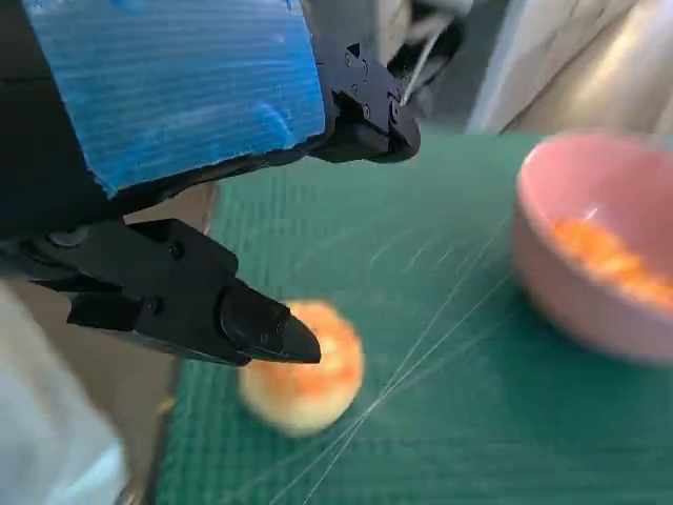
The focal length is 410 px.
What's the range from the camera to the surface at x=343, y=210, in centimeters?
39.4
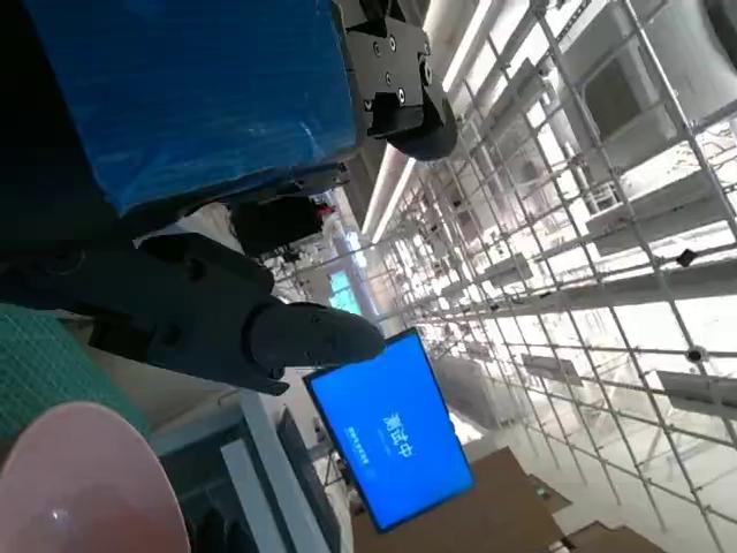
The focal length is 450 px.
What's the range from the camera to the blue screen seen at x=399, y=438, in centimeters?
111.8
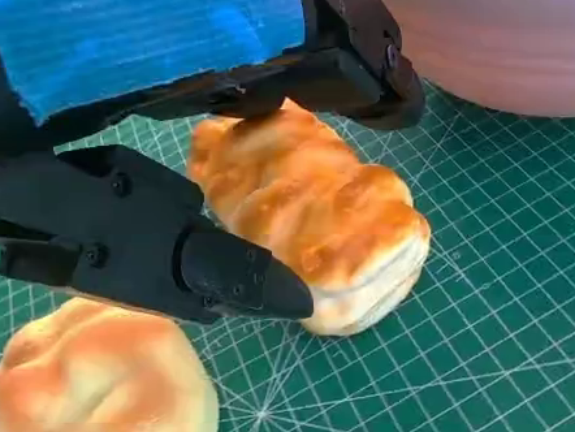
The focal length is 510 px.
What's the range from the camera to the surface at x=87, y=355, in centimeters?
15.7
